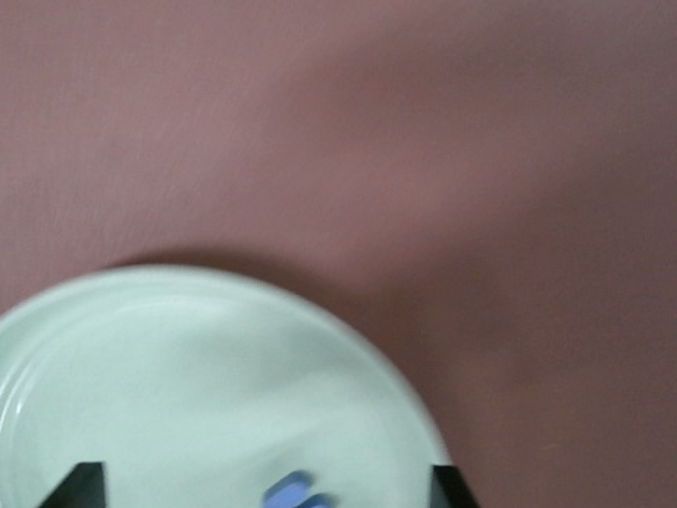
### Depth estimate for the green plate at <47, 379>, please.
Its depth is about 0.212 meters.

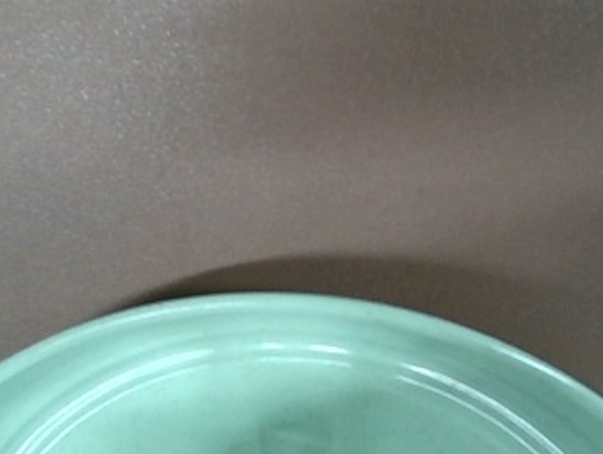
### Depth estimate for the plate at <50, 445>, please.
Its depth is about 0.166 meters.

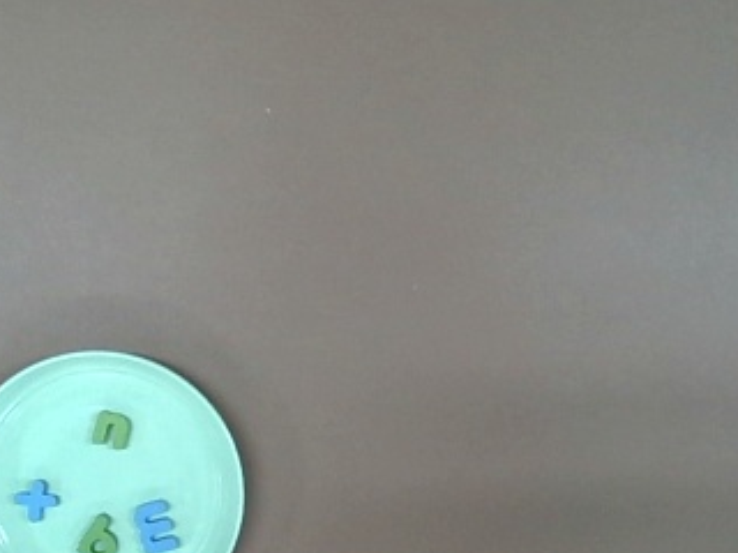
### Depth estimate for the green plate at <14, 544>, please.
Its depth is about 0.599 meters.

